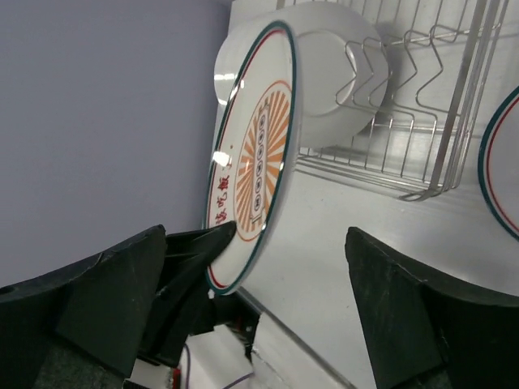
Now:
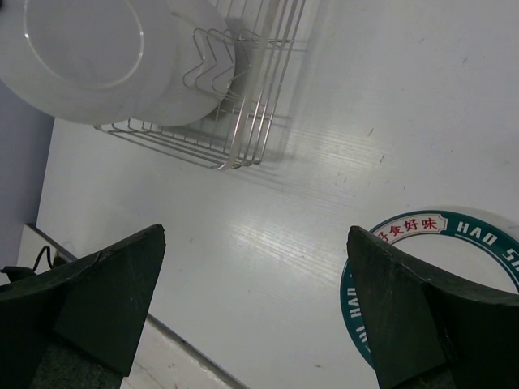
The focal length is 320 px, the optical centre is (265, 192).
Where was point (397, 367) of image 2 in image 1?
on the gripper
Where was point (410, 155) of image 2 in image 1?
out of view
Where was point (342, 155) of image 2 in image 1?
out of view
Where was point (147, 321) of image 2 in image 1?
[313, 357]
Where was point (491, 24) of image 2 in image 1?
out of view
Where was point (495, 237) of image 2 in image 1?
out of view
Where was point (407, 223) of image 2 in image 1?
out of view
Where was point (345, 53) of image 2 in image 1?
out of view
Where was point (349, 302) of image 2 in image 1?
out of view
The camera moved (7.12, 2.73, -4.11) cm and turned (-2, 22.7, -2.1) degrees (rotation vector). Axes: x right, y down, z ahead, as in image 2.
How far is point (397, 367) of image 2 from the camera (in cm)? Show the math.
Same point in image 1: it moves with the camera, so can't triangulate
Depth by eye ≈ 9.1 cm
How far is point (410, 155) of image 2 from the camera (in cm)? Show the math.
Same point in image 1: out of view, so can't triangulate
Depth by eye ≈ 36.5 cm
